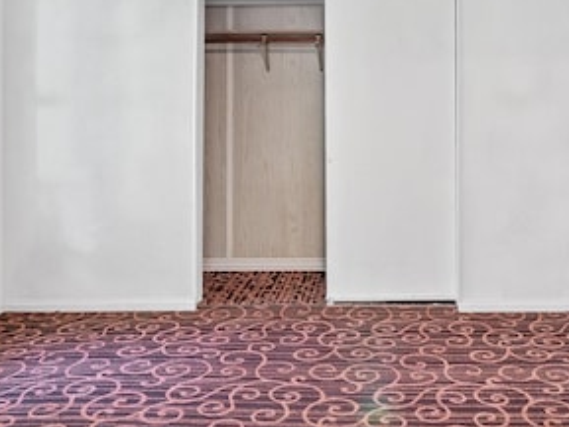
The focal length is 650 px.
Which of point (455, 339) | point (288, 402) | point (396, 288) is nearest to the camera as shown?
point (288, 402)

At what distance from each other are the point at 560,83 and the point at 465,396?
7.63ft

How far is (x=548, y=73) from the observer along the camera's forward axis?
4.22 m

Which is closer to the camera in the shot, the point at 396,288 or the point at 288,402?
the point at 288,402

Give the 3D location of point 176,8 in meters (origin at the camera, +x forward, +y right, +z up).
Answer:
(4.50, -0.74, 1.42)

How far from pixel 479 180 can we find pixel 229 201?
242 cm

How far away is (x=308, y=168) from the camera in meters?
5.81

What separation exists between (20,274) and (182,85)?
5.67 ft

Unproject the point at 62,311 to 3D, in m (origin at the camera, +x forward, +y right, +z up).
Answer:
(4.77, -1.52, -0.66)

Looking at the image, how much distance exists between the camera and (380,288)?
4.69m

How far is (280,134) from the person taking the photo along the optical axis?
5.82 meters

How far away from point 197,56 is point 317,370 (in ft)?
7.61

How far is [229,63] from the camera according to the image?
5.81 meters

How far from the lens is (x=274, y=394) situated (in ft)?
10.5

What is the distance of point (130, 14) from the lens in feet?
14.9

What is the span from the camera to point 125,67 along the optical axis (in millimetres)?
4576

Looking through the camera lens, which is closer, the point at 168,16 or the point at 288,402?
the point at 288,402

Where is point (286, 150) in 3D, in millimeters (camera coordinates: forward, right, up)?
(5820, 31, 573)

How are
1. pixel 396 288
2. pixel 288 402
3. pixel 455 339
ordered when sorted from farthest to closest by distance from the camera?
1. pixel 396 288
2. pixel 455 339
3. pixel 288 402

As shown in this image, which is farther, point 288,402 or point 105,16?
point 105,16

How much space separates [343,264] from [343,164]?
0.72m

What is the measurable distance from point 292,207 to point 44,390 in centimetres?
293

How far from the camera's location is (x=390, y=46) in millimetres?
4483
